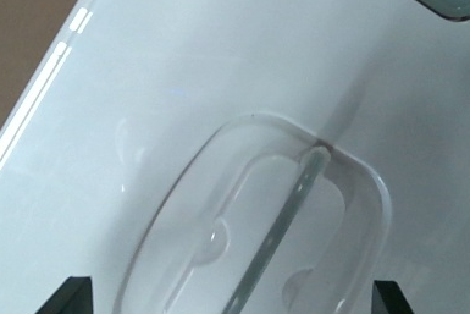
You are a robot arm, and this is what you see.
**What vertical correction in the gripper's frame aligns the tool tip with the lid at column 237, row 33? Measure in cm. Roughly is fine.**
9 cm up.

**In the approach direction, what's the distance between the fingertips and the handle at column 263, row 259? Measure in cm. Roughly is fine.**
5 cm forward.

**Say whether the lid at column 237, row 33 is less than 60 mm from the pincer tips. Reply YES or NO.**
NO

